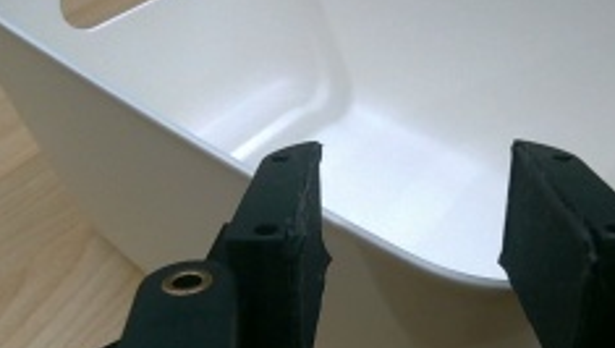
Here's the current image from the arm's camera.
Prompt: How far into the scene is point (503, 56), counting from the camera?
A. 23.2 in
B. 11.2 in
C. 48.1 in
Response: B

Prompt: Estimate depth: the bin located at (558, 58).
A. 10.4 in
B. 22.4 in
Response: A

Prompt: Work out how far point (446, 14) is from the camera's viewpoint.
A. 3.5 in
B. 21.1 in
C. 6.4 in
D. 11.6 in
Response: D

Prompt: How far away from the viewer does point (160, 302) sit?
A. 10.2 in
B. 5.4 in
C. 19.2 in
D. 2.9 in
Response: D

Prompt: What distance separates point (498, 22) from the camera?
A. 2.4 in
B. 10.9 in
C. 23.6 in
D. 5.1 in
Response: B

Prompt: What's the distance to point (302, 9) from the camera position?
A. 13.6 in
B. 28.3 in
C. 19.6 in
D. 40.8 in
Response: A

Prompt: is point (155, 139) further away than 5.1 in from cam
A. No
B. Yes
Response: B

